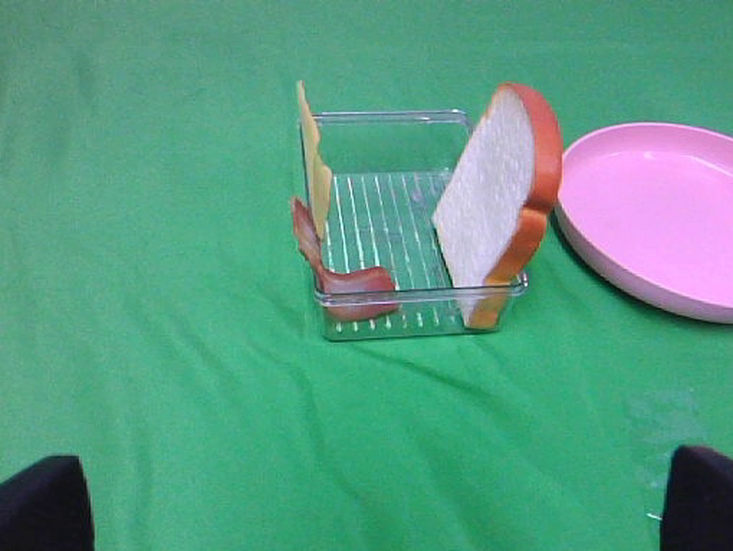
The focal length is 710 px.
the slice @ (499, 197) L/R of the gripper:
right
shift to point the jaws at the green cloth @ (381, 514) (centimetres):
0.6 to the right, 16.7 down
